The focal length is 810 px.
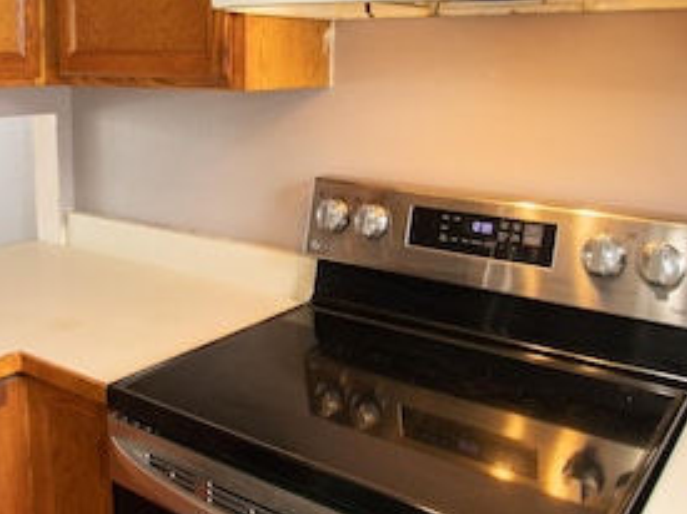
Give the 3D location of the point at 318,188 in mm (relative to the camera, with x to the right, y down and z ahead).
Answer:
(-57, -146, 1686)

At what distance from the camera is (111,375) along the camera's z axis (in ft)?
4.44

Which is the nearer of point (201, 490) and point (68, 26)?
point (201, 490)

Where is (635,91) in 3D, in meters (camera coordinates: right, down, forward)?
(0.48, -0.28, 1.40)

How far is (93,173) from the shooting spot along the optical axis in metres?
2.20

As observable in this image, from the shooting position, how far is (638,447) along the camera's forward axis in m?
1.18

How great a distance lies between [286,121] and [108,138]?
61cm

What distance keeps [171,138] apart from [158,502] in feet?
3.35

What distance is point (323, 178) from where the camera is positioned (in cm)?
170

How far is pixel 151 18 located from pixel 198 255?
614mm

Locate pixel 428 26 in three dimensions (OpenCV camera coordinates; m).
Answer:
(0.16, -0.45, 1.57)

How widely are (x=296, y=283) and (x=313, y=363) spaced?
396mm

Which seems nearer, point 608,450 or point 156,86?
point 608,450

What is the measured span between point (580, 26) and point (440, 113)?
302 mm

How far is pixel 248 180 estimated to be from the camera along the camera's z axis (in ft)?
6.19

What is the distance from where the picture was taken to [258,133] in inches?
72.9

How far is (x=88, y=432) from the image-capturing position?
139cm

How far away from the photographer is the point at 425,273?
1558 mm

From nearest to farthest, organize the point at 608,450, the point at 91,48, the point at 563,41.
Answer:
the point at 608,450 → the point at 563,41 → the point at 91,48

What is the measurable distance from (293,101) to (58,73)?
0.55 m

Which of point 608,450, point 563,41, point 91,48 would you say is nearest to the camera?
point 608,450

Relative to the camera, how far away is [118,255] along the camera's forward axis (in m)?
2.13

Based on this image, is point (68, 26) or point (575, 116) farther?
point (68, 26)
